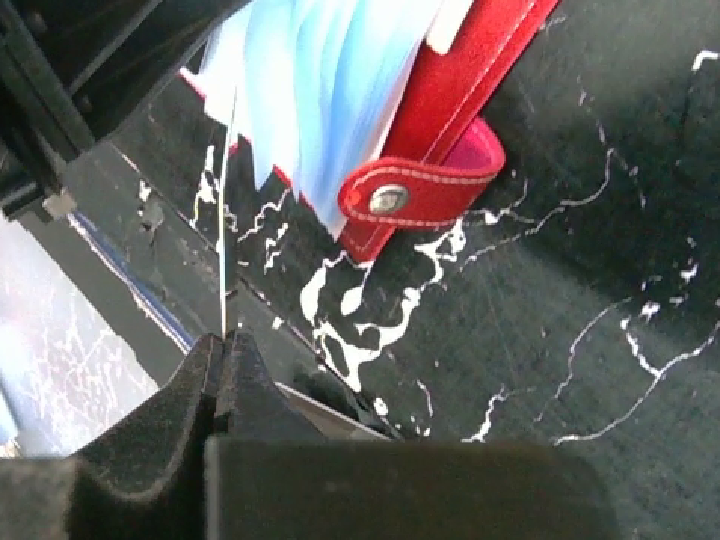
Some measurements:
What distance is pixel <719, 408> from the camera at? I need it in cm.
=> 16.7
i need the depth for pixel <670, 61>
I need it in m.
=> 0.144
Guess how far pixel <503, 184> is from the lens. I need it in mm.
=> 179
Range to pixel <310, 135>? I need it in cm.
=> 19.7
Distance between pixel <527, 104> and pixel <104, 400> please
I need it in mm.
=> 363
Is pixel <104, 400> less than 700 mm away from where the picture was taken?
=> Yes
